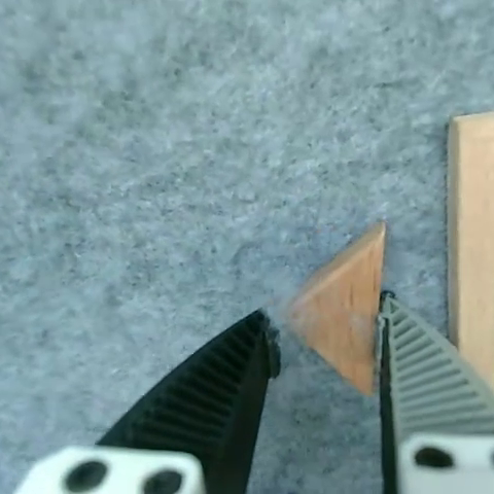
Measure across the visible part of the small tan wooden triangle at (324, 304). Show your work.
Physical size ≈ 2.1 cm
Edge pixels: (291, 302), (378, 308)
Apparent size = √((378 - 291)² + (308 - 302)²) = 87 px
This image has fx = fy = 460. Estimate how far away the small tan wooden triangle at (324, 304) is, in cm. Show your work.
Depth = focal length × physical size / apparent size = 460 × 2.1 / 87 = 11.1 cm
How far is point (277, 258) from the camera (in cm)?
11.3
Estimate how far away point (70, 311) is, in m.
0.119
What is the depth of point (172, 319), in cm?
12.0
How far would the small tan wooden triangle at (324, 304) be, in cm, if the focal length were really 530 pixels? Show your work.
Depth = focal length × physical size / apparent size = 530 × 2.1 / 87 = 12.8 cm
